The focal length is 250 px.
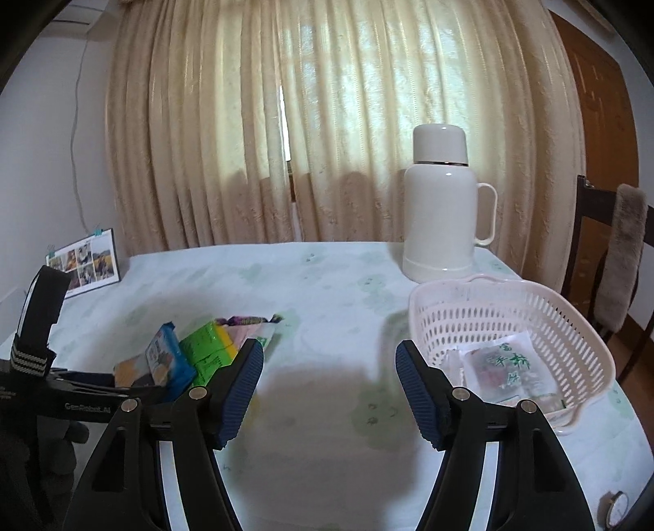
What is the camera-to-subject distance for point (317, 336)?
28.1 centimetres

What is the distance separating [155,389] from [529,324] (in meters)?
0.36

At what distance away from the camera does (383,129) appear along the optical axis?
751 millimetres

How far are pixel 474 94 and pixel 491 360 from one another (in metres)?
1.00

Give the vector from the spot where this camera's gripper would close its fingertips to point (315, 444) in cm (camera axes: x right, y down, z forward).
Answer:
(-1.0, 8.8, 2.7)

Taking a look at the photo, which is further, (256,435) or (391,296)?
(391,296)

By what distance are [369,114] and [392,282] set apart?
675 millimetres

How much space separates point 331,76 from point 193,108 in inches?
22.27

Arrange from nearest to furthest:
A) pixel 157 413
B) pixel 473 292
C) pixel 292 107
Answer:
pixel 157 413
pixel 473 292
pixel 292 107

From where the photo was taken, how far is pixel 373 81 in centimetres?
67.8

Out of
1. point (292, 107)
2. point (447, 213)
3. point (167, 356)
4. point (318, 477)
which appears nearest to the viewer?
point (318, 477)

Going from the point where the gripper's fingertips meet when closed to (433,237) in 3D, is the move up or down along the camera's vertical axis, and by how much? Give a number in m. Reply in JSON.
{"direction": "up", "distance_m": 0.094}

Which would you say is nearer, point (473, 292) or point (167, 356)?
point (167, 356)

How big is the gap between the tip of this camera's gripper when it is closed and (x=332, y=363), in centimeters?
12.0

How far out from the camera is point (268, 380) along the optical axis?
22.0 centimetres

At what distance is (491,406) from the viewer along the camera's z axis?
67 millimetres

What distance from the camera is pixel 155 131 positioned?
788 millimetres

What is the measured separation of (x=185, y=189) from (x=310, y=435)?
1091mm

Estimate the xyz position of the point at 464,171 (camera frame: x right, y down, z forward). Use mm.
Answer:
(195, -150, 298)

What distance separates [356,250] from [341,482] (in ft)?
1.40

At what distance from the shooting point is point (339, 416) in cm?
17.9

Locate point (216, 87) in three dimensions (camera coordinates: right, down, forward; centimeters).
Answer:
(-45.7, -77.4, 73.5)

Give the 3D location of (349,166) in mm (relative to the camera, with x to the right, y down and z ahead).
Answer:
(83, -416, 890)

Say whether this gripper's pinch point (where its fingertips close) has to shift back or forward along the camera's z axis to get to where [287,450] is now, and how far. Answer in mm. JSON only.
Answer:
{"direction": "forward", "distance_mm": 22}

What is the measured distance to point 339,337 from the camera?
0.28 m

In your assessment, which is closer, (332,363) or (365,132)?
(332,363)

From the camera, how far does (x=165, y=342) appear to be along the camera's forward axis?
8.43 inches
